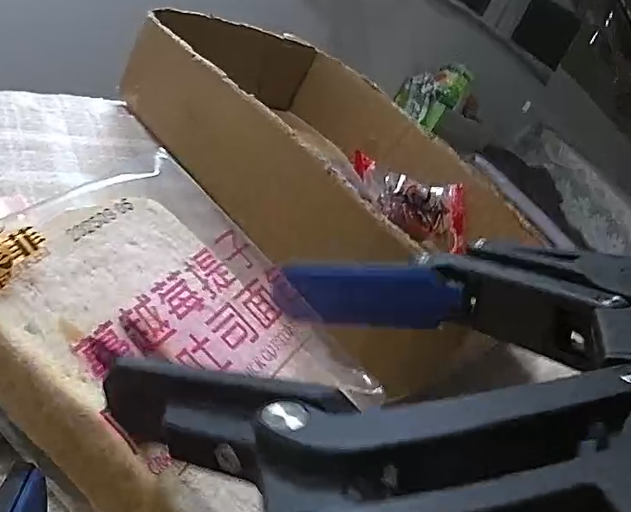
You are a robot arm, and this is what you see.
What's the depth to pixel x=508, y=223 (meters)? 0.329 meters
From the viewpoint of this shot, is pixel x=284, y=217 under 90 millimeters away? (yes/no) No
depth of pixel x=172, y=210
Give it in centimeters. 15.1 centimeters
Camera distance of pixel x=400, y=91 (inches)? 39.3 inches
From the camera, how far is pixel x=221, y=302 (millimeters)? 141 millimeters
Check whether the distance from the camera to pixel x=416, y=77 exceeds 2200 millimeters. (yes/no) No
